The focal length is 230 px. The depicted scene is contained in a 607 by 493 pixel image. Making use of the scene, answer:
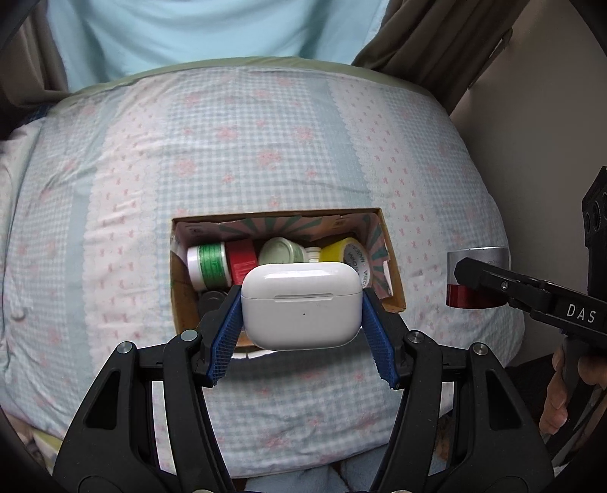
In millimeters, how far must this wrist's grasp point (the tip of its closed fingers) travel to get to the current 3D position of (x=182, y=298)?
220

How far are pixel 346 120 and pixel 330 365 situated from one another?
0.549 meters

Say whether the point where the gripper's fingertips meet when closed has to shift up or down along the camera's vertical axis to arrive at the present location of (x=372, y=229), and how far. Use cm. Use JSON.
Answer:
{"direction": "up", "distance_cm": 4.0}

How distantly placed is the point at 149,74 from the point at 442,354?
0.817 metres

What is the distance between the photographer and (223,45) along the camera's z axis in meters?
0.627

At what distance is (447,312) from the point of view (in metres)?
0.429

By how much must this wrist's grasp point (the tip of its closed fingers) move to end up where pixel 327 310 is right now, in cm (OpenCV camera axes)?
(1.1, -0.1, -3.3)

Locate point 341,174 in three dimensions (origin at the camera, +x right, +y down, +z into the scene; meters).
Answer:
(0.081, -0.123, 0.479)

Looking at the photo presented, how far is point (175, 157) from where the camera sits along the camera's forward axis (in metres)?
0.410

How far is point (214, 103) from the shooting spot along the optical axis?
1.550 ft

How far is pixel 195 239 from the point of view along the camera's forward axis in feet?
1.125

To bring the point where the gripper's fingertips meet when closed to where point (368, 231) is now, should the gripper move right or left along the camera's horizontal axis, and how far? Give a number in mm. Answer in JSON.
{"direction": "right", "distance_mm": 113}

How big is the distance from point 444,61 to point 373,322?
1.060 meters

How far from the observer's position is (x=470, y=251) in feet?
0.441

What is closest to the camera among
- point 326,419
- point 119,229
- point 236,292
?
point 236,292

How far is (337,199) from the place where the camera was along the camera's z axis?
460 millimetres

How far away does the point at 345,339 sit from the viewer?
0.326ft

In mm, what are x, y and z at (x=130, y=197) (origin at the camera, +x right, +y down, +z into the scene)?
(-339, -70, 364)

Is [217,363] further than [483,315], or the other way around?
[483,315]

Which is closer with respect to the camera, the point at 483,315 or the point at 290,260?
the point at 290,260

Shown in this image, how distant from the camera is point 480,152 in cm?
73.9

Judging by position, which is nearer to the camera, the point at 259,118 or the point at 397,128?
the point at 259,118

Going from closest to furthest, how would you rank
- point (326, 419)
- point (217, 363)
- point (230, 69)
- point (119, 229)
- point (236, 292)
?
1. point (217, 363)
2. point (236, 292)
3. point (326, 419)
4. point (119, 229)
5. point (230, 69)

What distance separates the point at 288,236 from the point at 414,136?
1.599 ft

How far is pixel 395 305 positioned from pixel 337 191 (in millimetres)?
250

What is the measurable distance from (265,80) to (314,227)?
44.9cm

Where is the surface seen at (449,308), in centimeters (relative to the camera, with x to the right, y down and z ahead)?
(32.9, 17.2, 43.2)
